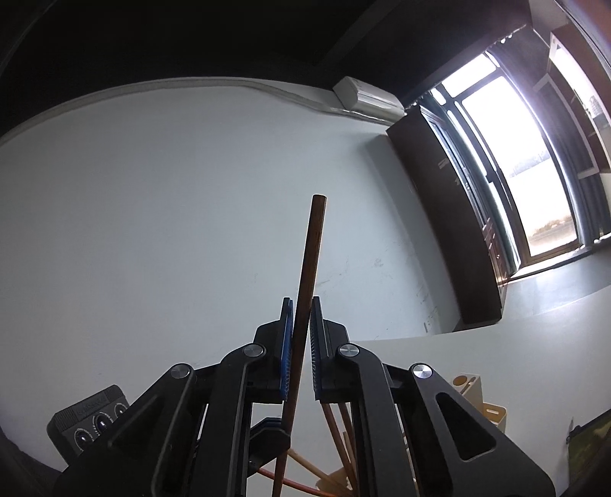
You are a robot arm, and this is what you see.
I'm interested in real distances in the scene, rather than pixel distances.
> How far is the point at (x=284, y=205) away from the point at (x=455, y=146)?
80.4 inches
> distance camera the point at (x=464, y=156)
77.8 inches
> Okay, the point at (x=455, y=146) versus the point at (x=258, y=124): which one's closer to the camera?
The point at (x=258, y=124)
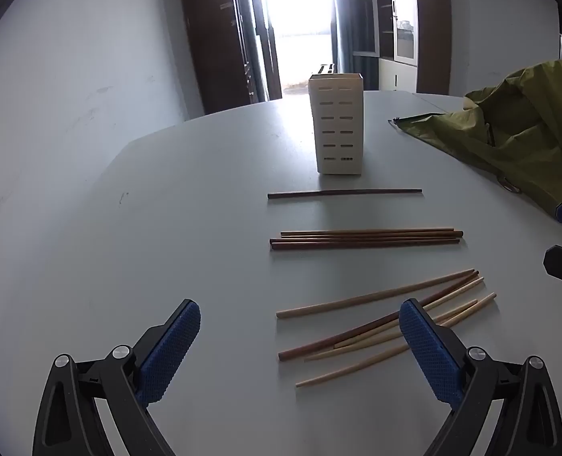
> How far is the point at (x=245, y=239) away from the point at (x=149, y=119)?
50.0 inches
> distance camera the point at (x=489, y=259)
8.6 inches
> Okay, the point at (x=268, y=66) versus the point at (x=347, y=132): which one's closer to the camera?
The point at (x=347, y=132)
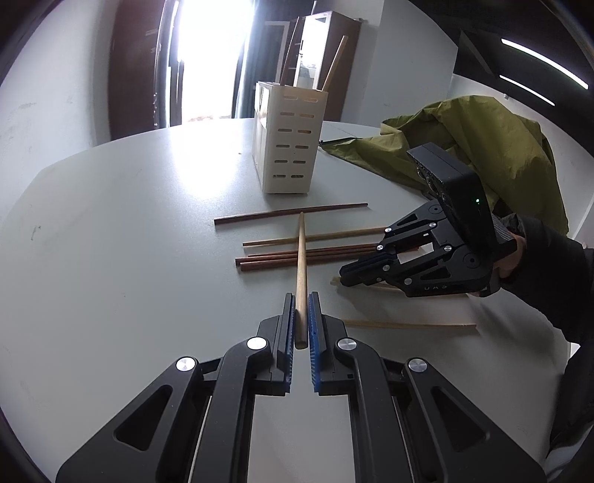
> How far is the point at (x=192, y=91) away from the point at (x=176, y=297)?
128.2 inches
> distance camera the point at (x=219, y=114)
107.1 inches
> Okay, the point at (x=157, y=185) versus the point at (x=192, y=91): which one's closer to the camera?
The point at (x=157, y=185)
